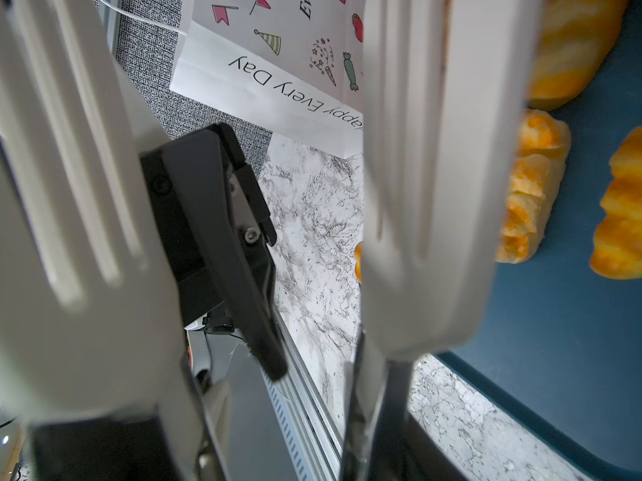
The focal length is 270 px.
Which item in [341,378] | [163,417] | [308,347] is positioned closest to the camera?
[163,417]

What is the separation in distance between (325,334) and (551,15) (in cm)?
40.6

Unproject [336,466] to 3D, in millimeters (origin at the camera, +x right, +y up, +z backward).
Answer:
(18, -292, -387)

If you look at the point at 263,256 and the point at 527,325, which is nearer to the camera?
the point at 263,256

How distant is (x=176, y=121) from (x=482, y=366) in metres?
0.74

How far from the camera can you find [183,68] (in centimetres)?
24.8

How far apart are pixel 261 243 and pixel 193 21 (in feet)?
0.62

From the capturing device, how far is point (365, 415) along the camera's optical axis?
6.3cm

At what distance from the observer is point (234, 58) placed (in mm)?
237

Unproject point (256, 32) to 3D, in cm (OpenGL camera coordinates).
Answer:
(-5.8, 17.4, -23.0)

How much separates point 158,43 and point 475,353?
2.499 ft

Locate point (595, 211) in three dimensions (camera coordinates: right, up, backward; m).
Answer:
(0.195, 0.020, -0.218)

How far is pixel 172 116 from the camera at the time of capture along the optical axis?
626 millimetres

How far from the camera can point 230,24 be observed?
0.707 ft

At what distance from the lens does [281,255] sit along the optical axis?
58.2cm

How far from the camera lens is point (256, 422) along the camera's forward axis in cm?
57.3

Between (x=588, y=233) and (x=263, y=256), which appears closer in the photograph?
(x=263, y=256)

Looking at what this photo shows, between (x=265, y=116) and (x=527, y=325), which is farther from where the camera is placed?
(x=265, y=116)

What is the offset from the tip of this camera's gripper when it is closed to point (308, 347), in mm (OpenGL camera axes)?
(-12, -124, -372)

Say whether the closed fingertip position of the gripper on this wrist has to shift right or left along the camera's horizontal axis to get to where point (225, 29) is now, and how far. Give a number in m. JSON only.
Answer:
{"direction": "left", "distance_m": 0.068}

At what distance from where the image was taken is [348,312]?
40.4 centimetres

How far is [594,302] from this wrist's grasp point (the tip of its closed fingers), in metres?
0.23

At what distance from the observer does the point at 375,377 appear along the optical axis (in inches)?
2.46

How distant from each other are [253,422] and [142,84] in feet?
2.48

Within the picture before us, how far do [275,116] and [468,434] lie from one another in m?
0.37

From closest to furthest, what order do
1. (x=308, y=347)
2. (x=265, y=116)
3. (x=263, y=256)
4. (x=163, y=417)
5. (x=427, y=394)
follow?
(x=163, y=417) → (x=263, y=256) → (x=427, y=394) → (x=265, y=116) → (x=308, y=347)

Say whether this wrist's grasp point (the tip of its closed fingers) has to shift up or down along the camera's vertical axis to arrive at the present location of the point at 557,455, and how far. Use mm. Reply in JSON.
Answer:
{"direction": "down", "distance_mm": 99}
